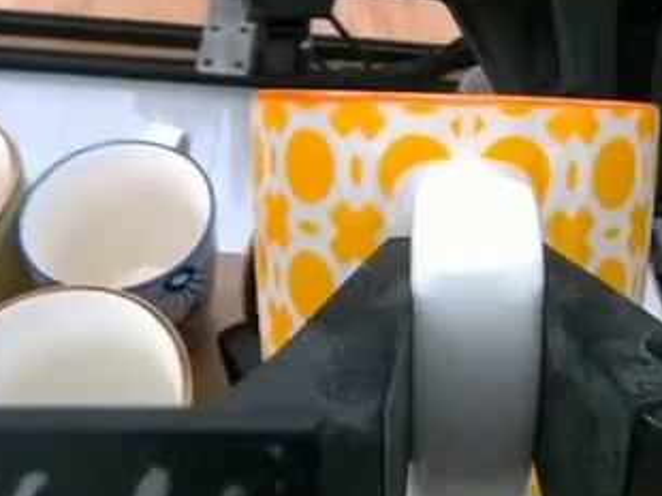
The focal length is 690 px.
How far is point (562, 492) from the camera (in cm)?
7.8
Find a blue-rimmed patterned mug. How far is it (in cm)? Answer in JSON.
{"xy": [118, 212], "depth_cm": 31.0}
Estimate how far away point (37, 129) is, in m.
0.659
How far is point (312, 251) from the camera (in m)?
0.120
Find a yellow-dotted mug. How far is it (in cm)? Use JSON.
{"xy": [344, 144], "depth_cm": 11.3}
